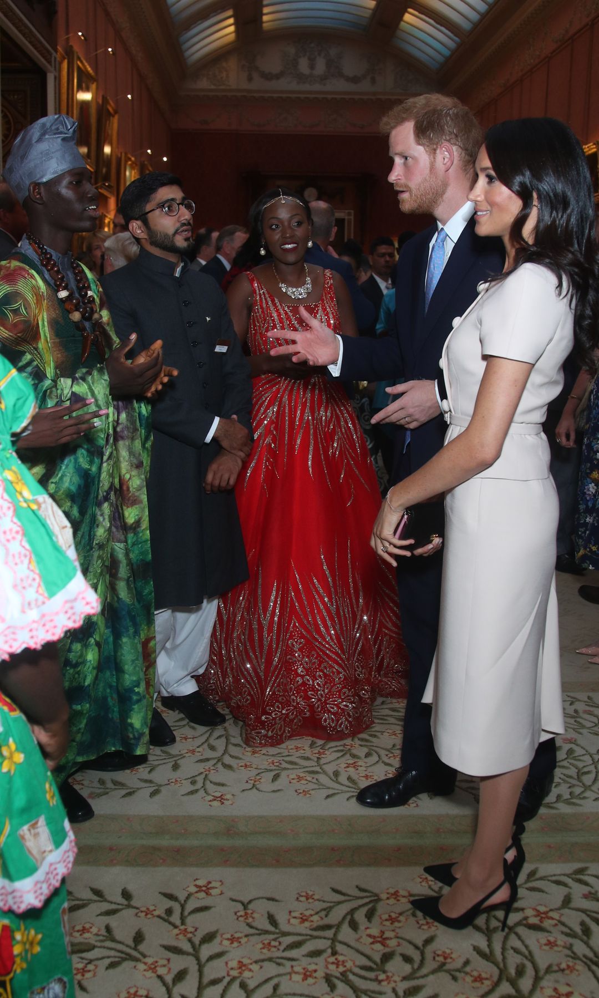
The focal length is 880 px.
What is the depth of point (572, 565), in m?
5.83
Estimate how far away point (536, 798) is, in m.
2.67
